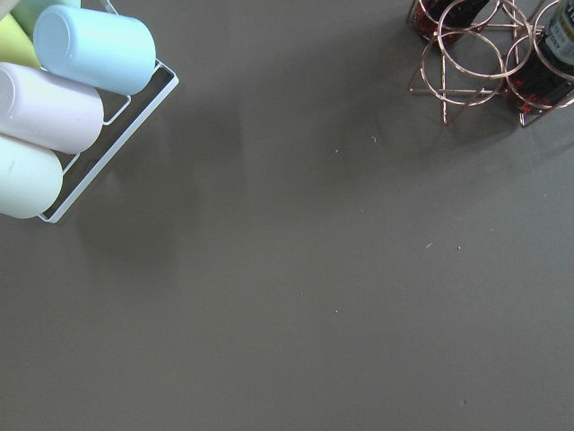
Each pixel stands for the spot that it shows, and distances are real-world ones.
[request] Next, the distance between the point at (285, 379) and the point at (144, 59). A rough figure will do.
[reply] about 0.35 m
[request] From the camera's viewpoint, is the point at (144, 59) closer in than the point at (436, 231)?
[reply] yes
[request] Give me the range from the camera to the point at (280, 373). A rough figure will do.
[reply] about 0.45 m
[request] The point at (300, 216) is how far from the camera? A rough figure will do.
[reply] about 0.47 m
